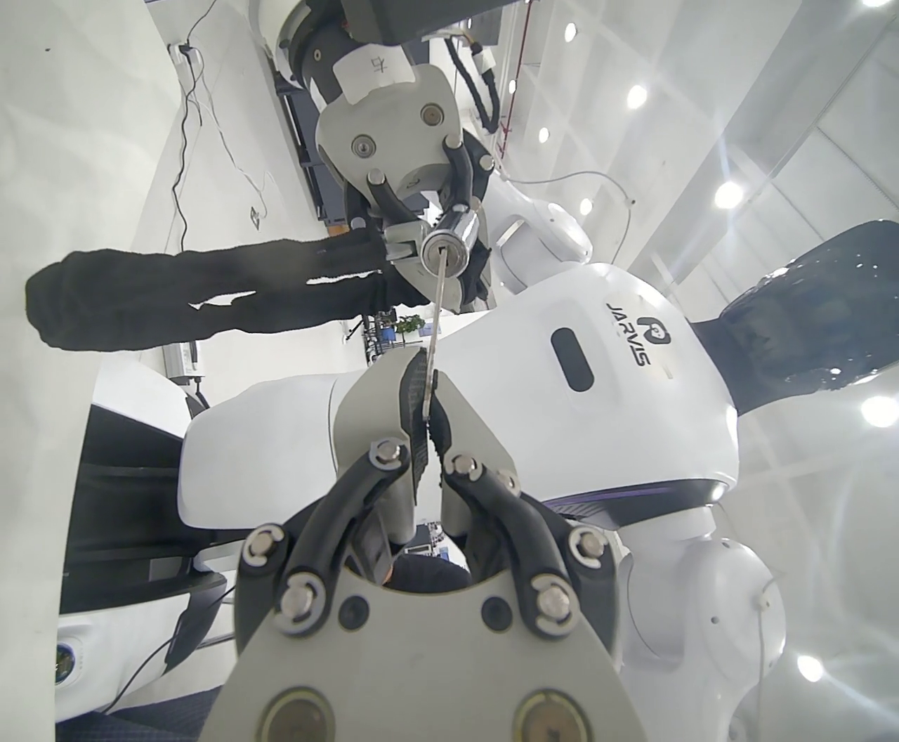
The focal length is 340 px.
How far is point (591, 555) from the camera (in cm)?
6.9
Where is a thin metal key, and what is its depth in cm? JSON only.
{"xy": [441, 271], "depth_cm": 13.0}
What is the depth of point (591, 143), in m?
4.713
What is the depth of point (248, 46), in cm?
231.4
